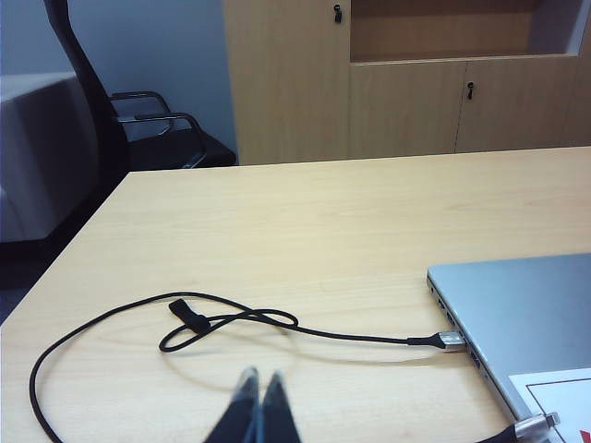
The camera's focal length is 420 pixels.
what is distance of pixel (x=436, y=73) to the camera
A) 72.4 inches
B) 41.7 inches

A

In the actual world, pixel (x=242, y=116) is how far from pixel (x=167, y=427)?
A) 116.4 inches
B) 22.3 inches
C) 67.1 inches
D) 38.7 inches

C

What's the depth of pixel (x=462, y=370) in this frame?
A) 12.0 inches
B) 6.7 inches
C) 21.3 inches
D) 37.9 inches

A

